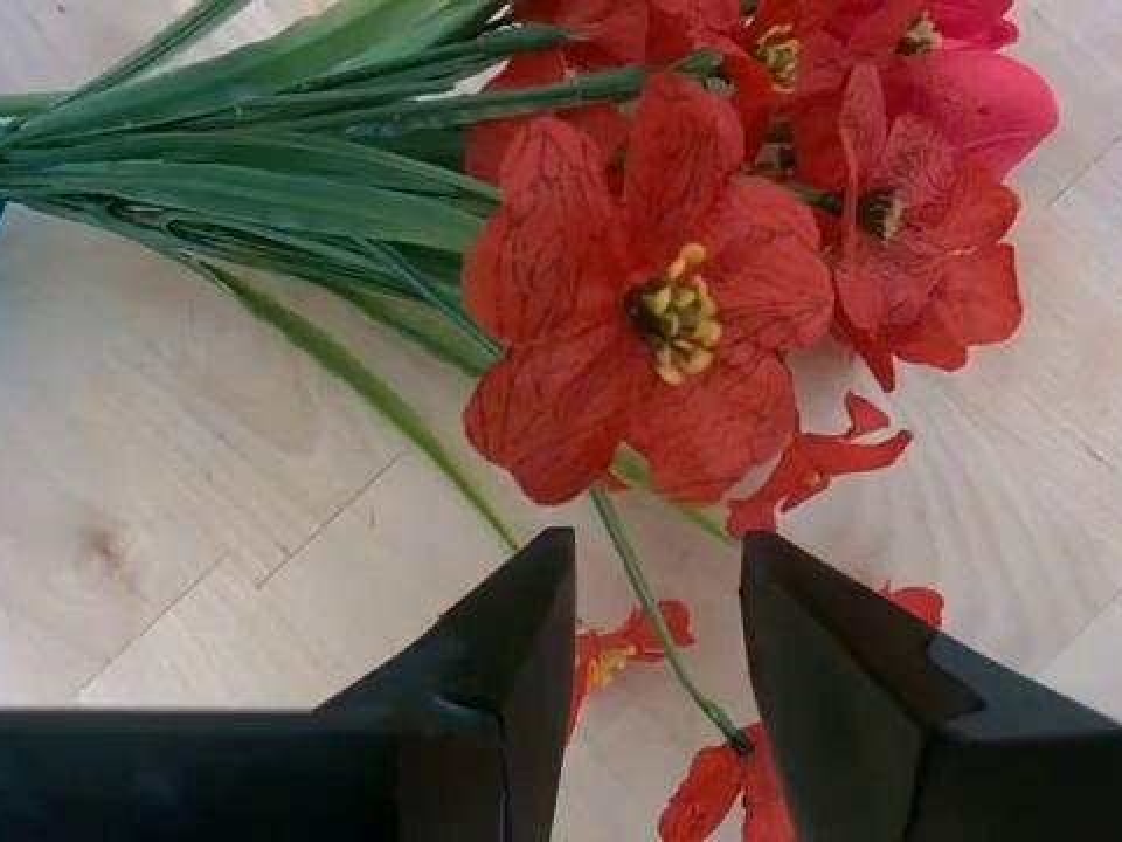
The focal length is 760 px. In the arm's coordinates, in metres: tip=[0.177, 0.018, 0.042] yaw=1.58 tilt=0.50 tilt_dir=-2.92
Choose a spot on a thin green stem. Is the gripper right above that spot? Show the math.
Thin green stem: at (658, 620)
Where the gripper would land: (666, 544)
Error right in the picture ≈ -0.002 m
Error up in the picture ≈ -0.016 m
Picture right, in the arm's axes = (cos(yaw), sin(yaw)) = (cos(1.58), sin(1.58)) = (-0.009, 1.000)
Picture up, in the arm's axes = (-sin(yaw), cos(yaw)) = (-1.000, -0.009)
Move = error right × picture right + error up × picture up = -0.002 × (-0.009, 1.000) + (-0.016) × (-1.000, -0.009) = (0.016, -0.002) m
New position = tip + move = (0.177, 0.018) + (0.016, -0.002) = (0.193, 0.016) m
Length of the move = √(0.016² + (-0.002)²) = 0.016 m
Lined up (within 0.02 m)? 0.016 < 0.02, so yes
